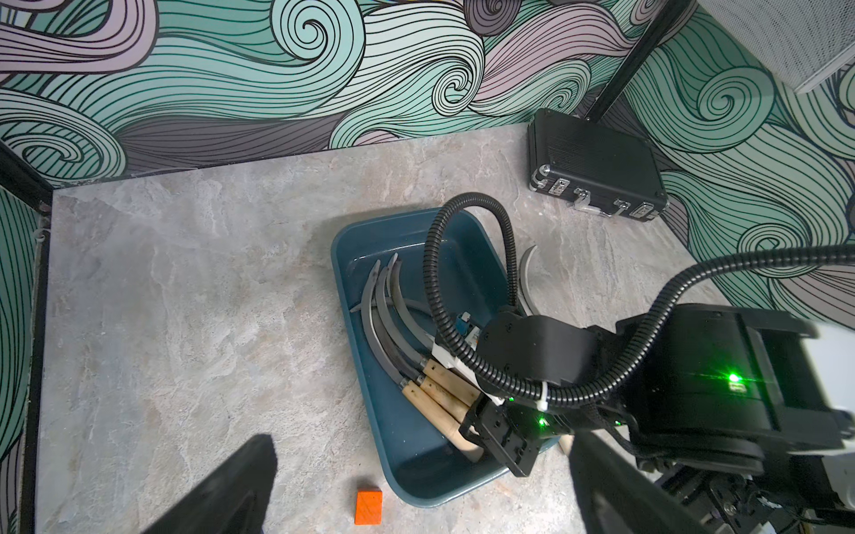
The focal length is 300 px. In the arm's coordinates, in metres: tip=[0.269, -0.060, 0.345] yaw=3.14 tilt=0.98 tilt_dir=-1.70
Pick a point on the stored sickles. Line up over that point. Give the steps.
Stored sickles: pixel (429, 394)
Spot straight below the gripper: (376, 443)
Offset right in the picture ≈ 0.072 m
Offset up in the picture ≈ 0.056 m
Picture right, in the arm's axes = (cos(yaw), sin(yaw)) = (cos(3.14), sin(3.14)) = (-1.000, 0.002)
Picture up, in the arm's axes = (-sin(yaw), cos(yaw)) = (-0.002, -1.000)
Move = offset right × picture right + offset up × picture up = 0.072 × (-1.000, 0.002) + 0.056 × (-0.002, -1.000) = (-0.072, -0.056) m
New position = tip + move = (0.269, -0.060) + (-0.072, -0.056) = (0.197, -0.116) m
Length of the move = √((-0.072)² + (-0.056)²) = 0.091 m
Already lined up (within 0.02 m)? 0.091 ≥ 0.02, so no
